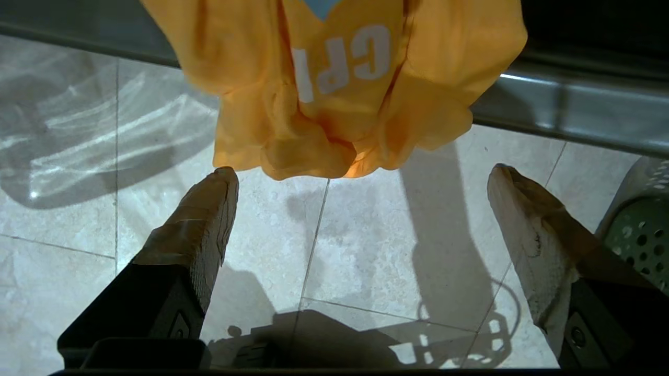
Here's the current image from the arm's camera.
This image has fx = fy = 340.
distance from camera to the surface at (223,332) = 64 centimeters
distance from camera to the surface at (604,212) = 55 centimeters
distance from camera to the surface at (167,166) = 55 centimeters
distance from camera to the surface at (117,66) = 51 centimeters
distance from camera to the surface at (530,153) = 52 centimeters
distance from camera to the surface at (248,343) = 65 centimeters
